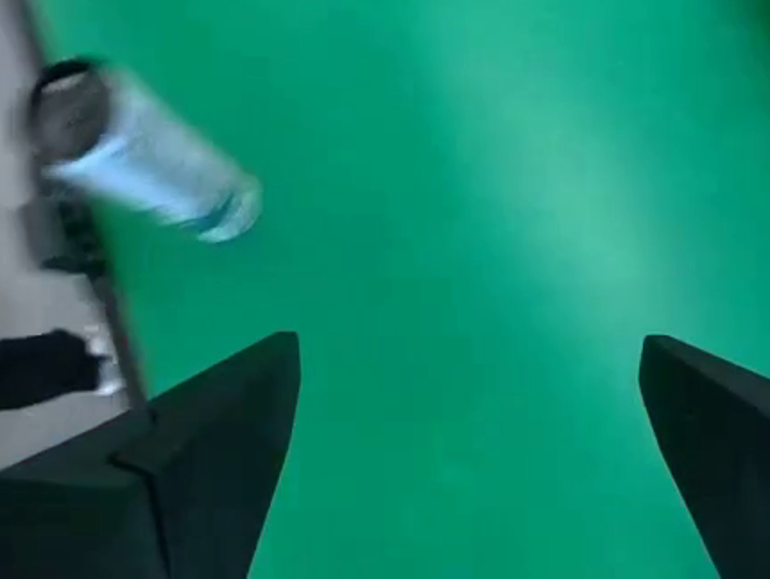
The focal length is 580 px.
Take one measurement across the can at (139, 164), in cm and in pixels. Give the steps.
True size ≈ 5.9 cm
Edge pixels: (123, 204), (163, 106)
Size in the image = √((163 − 123)² + (204 − 106)²) = 106 px
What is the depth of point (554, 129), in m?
0.406
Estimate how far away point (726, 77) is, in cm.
39.7
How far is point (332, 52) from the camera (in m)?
0.438
